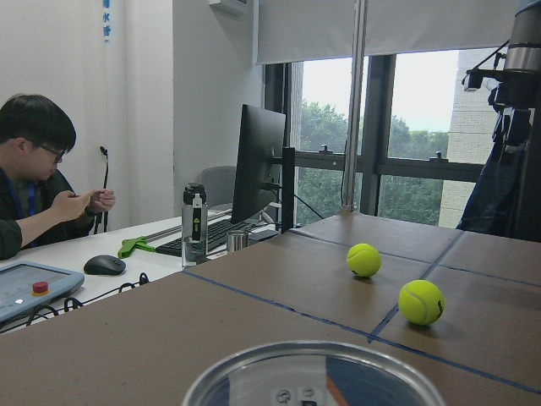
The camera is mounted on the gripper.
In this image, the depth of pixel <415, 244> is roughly 1053 mm.
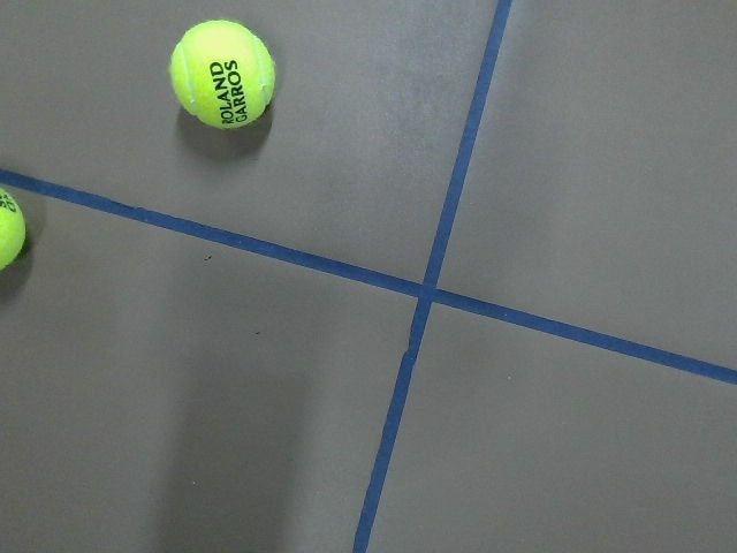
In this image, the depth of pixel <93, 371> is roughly 376 mm.
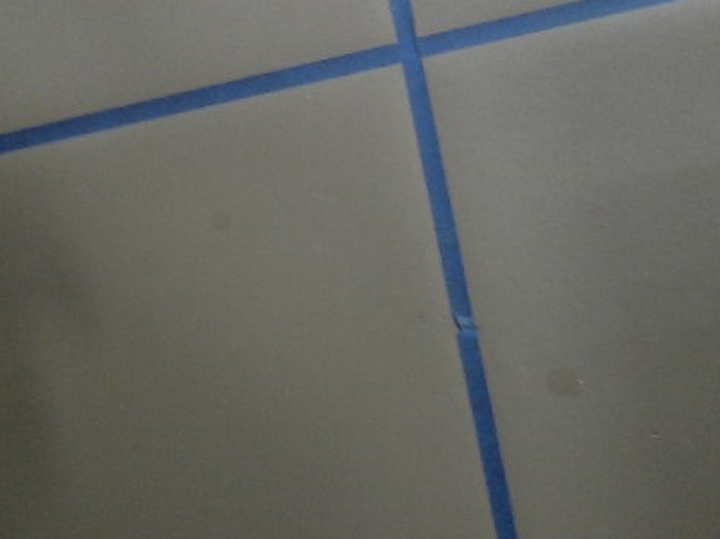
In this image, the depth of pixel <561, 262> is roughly 334 mm.
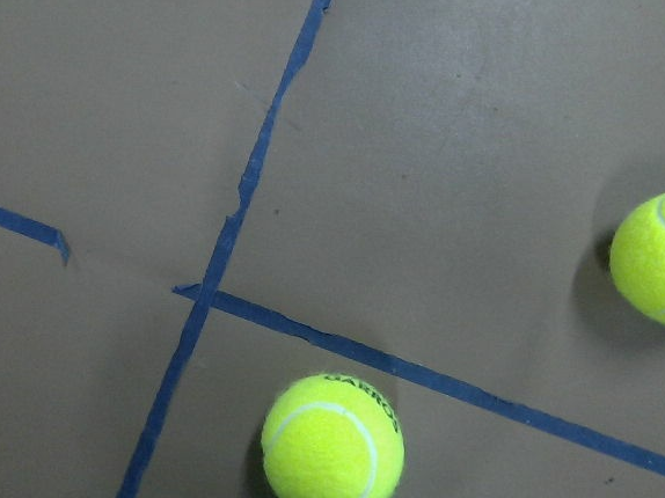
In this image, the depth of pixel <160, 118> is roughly 305 mm.
